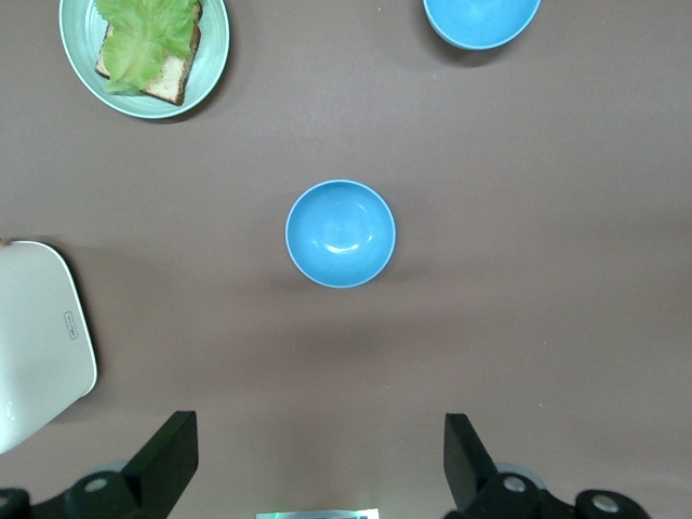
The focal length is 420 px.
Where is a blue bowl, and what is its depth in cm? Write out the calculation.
Location: (340, 224)
Edges: (285, 233), (395, 233)
Span in the image = 395 - 285 = 110 px
True span ≈ 13.5 cm
Distance from the camera = focal length × true span / span in the image = 420 × 13.5 / 110 = 51.5 cm
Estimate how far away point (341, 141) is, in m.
0.540
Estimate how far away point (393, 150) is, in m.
0.542
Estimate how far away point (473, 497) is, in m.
0.111
